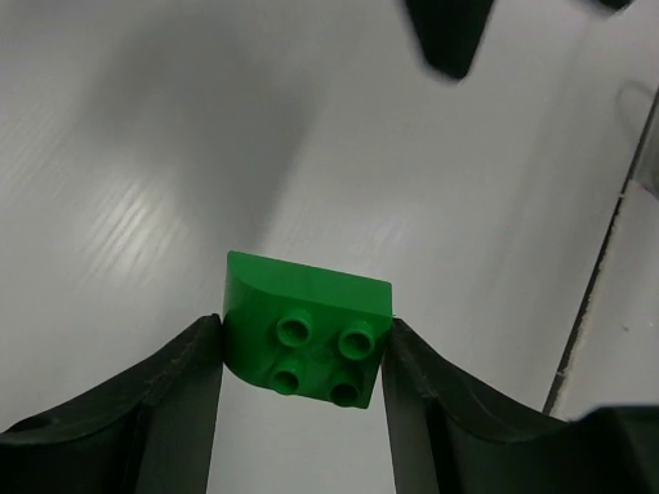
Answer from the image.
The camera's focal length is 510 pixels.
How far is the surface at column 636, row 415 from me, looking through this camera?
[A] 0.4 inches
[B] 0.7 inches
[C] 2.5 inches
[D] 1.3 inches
D
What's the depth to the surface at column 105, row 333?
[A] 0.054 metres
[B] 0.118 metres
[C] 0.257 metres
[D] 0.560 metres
C
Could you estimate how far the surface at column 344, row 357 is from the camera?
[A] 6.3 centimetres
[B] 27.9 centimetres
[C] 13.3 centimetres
C
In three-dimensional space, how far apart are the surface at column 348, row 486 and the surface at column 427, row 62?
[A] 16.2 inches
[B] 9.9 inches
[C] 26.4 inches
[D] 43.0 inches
B
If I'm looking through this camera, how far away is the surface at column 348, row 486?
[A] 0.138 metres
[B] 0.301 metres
B
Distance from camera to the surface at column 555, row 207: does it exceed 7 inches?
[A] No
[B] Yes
B
